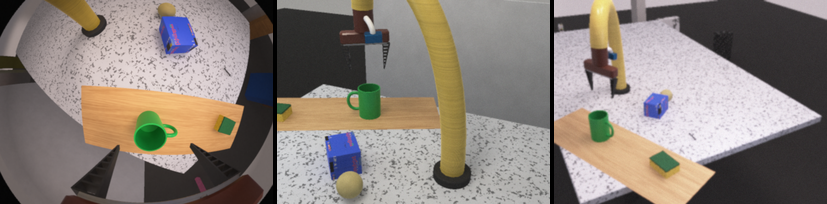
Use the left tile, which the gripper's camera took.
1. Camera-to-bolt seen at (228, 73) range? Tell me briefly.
22.3 cm from the camera.
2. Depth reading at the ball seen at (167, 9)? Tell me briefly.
Approximately 17.3 cm.
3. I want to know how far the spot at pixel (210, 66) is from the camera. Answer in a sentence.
I'd say 23.4 cm.
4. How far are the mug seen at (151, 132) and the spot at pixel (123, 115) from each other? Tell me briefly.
approx 9.7 cm
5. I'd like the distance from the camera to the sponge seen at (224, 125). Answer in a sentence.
The camera is 22.7 cm from the sponge seen at (224, 125).
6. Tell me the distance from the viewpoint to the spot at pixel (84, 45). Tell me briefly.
25.5 cm from the camera.
